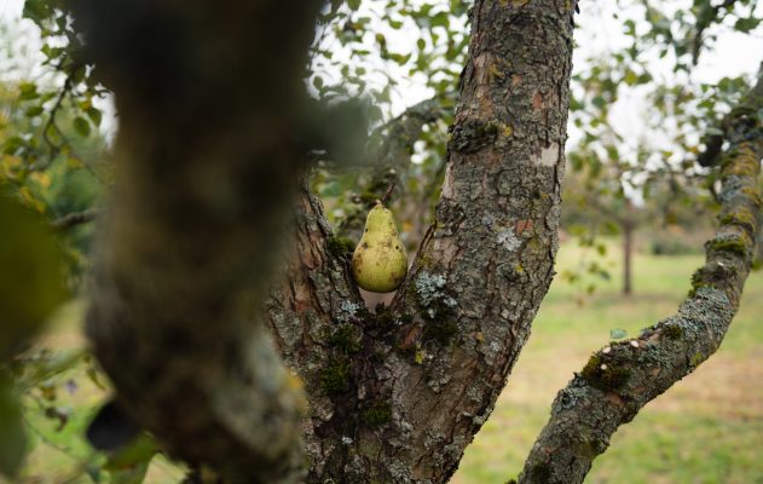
How much length does the pear near column 380, row 253 have, in inches? Round it.
4 inches
What's the range from the camera to the pear near column 380, row 253, in inches? Round it.
37 inches
Before I pick it up, is the pear near column 380, row 253 wider than 5 inches?
no
